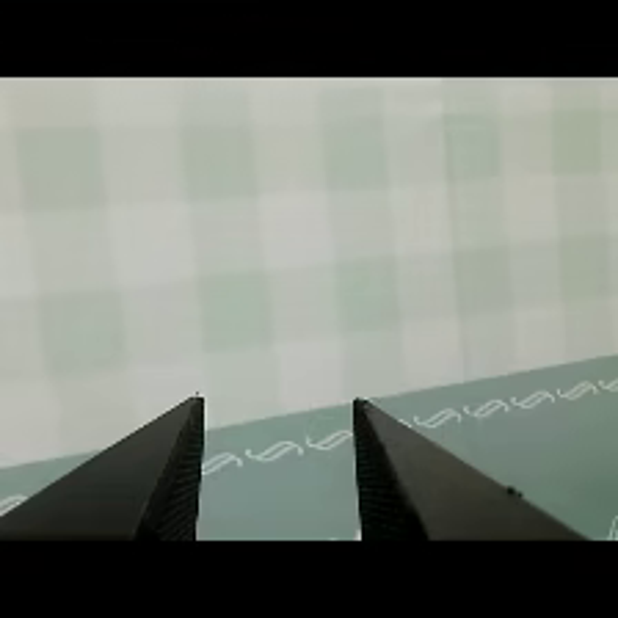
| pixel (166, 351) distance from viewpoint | 13.3 inches |
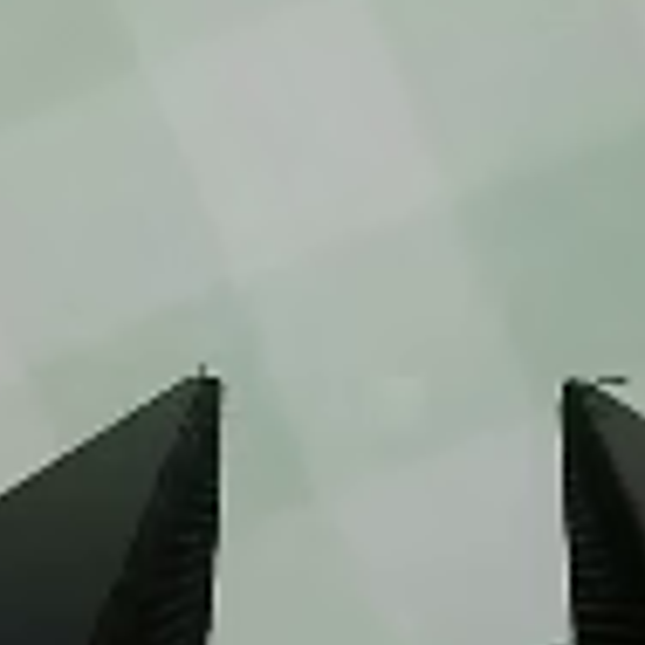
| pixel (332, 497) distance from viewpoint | 11.0 inches |
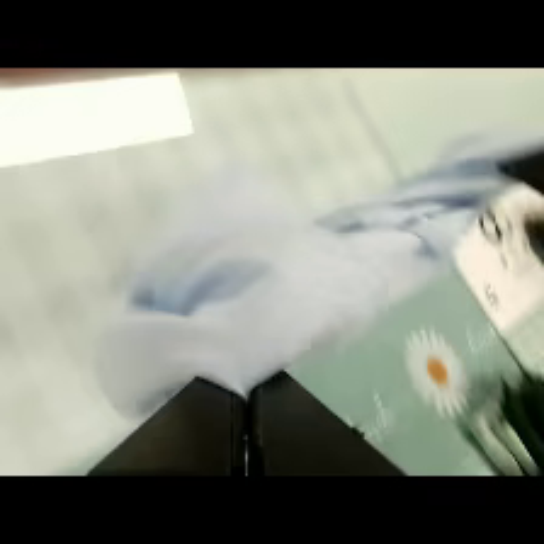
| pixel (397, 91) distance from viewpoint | 41.4 inches |
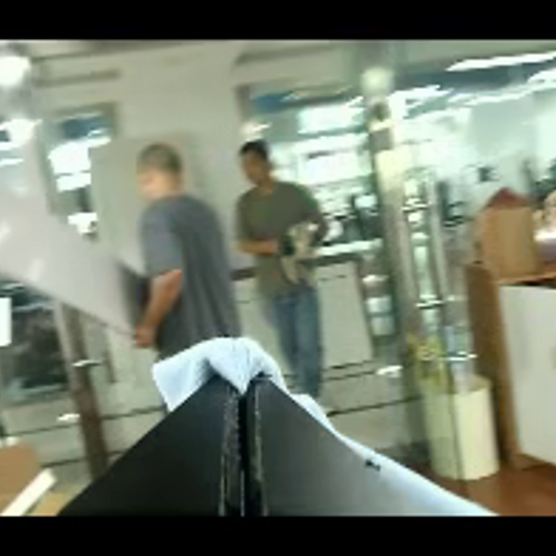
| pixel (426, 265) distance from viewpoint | 94.0 inches |
